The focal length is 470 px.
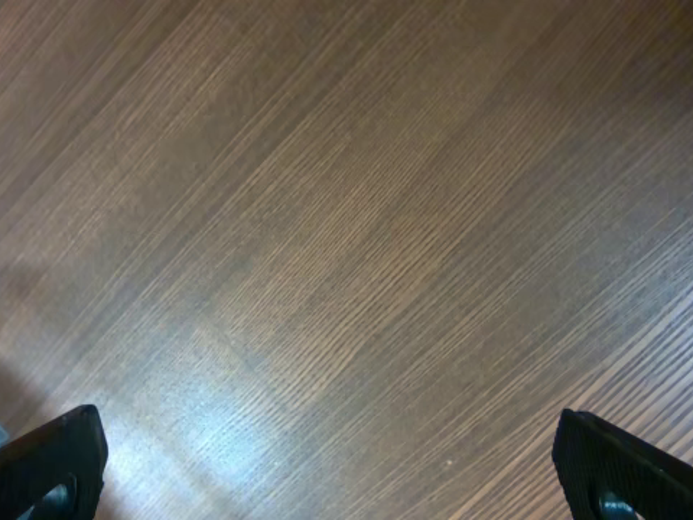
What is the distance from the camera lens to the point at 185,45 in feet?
1.094

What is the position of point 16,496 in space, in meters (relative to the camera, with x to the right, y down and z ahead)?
(-0.049, 0.035, 0.068)

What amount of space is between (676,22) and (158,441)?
445mm

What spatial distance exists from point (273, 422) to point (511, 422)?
0.531ft

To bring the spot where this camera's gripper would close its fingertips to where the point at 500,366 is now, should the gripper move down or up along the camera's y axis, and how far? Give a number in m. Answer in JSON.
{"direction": "down", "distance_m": 0.035}

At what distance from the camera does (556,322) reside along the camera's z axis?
0.984ft

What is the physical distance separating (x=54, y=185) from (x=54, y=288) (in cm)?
7.9

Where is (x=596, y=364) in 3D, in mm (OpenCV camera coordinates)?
(158, 66, 297)

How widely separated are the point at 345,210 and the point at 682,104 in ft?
0.710

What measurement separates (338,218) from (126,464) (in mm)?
245

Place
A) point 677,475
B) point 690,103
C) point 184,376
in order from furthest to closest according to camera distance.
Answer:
point 184,376
point 690,103
point 677,475

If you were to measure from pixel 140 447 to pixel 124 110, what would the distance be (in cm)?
25.1

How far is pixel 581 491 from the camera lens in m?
0.087

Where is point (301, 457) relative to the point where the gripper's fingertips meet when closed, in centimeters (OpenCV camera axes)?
(-3.1, 10.4, 23.4)

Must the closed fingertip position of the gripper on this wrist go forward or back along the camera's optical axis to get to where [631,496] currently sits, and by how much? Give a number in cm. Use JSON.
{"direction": "back", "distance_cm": 2.1}

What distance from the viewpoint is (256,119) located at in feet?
1.072

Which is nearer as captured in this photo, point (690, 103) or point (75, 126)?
point (690, 103)

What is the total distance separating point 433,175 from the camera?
12.16 inches

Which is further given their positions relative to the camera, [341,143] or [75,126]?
[75,126]

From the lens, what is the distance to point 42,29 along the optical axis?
35.1 cm

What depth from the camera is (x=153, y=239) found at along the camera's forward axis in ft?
1.120

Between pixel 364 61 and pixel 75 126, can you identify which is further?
pixel 75 126

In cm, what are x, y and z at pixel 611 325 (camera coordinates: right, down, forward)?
(16.6, 4.1, 29.5)

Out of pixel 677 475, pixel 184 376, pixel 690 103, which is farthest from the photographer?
pixel 184 376

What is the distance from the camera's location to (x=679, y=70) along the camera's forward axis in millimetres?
284

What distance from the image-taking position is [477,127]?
30.4 centimetres

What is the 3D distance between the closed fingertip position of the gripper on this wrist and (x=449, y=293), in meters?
0.226
